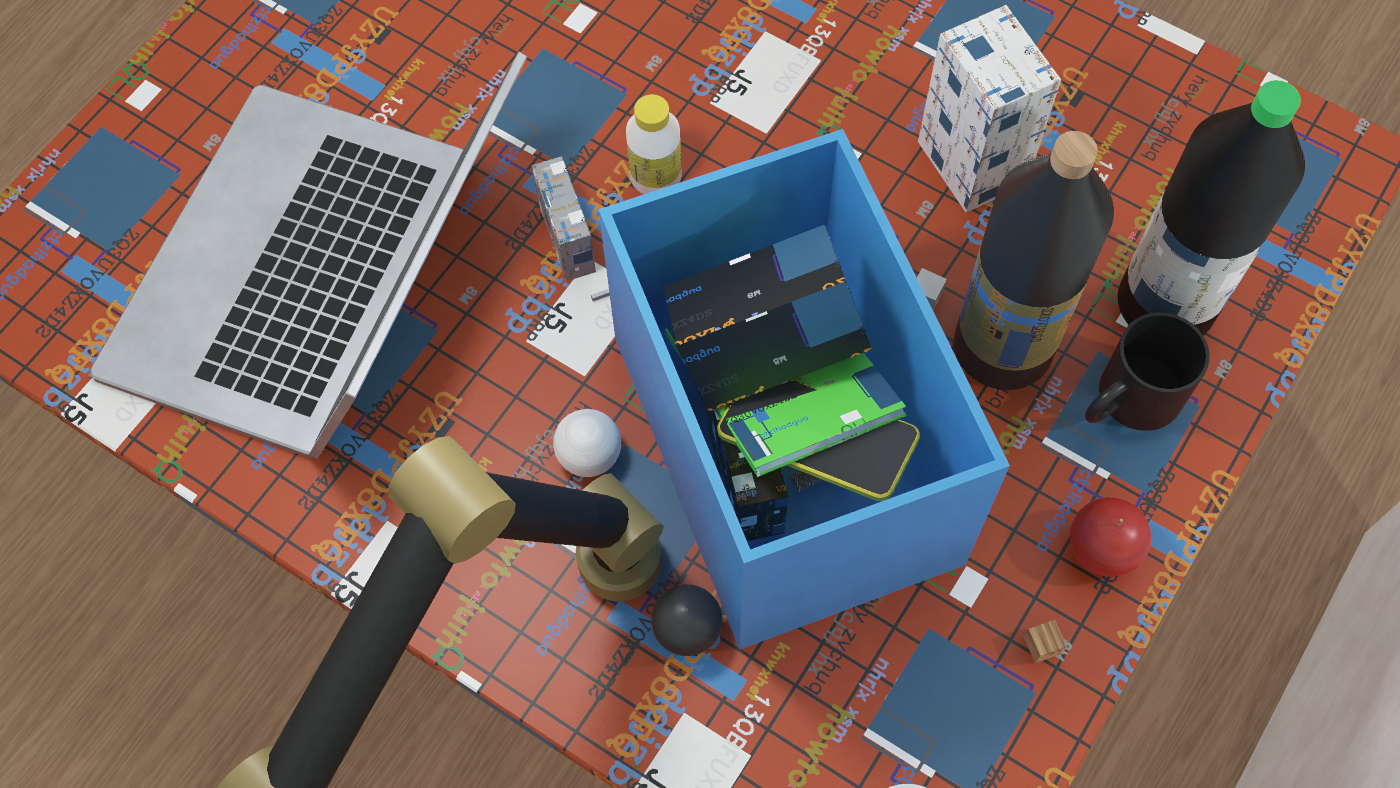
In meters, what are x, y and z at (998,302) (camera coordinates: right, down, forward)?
(0.235, -0.072, 1.271)

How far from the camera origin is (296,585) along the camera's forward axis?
2.10 meters

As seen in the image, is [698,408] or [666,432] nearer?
[666,432]

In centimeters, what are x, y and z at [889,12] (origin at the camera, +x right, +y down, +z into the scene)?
(18.4, -36.9, 156.2)

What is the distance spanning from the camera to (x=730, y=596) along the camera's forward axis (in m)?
1.24

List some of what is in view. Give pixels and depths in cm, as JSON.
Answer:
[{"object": "ball", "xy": [686, 620], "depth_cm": 125.5}, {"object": "bottle", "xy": [653, 145], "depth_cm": 140.7}]

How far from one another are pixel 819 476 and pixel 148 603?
1.22 m

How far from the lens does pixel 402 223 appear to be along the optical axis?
145.4cm

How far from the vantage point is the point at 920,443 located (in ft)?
4.29

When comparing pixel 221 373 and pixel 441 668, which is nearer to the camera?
pixel 441 668

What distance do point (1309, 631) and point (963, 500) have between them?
1.10 metres

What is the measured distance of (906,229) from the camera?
1.46 m

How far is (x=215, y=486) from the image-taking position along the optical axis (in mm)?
1365

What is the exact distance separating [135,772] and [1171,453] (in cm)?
134.0

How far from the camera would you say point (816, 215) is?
1338mm

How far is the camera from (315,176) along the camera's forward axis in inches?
58.08

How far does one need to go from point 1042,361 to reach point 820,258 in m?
0.26

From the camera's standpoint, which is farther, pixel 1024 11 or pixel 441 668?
pixel 1024 11
